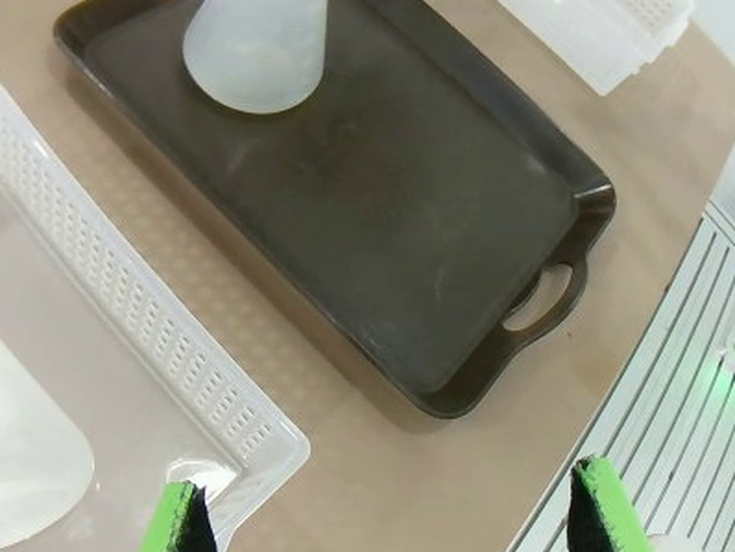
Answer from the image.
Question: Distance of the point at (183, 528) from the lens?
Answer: 0.114m.

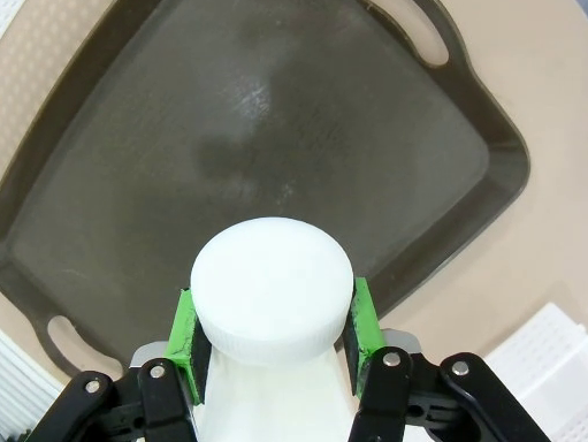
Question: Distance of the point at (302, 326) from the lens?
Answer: 0.120m.

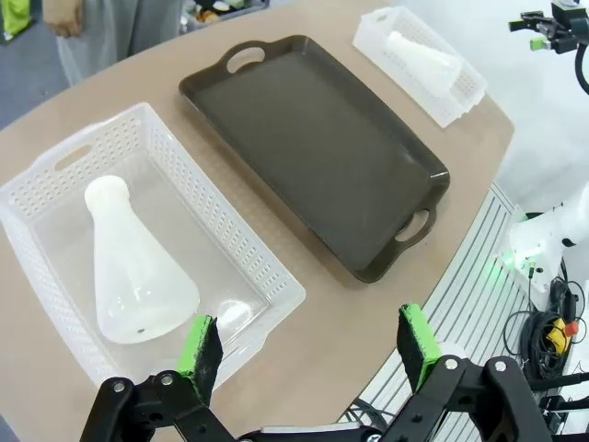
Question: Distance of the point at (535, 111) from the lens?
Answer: 1.163m.

